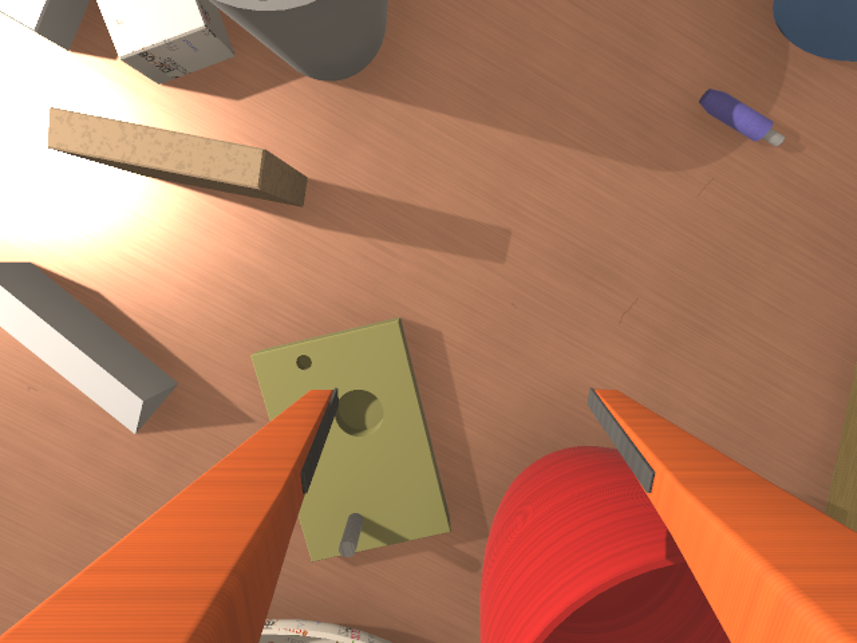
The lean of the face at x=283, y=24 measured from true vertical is 8 deg.
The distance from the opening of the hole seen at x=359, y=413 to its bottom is 0.010 meters.
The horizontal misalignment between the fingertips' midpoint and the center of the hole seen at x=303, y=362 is 0.076 meters.
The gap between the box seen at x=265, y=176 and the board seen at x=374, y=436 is 0.068 meters.
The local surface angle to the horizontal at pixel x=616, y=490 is 86 deg.
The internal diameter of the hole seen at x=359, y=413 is 0.026 meters.
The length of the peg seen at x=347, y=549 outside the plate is 0.025 meters.
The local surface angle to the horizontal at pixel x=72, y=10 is 90 deg.
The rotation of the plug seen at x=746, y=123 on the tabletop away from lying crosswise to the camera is 29 deg.
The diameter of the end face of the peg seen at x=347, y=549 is 0.008 meters.
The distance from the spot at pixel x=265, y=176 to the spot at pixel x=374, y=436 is 0.138 meters.
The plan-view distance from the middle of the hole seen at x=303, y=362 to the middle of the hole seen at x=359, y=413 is 0.039 meters.
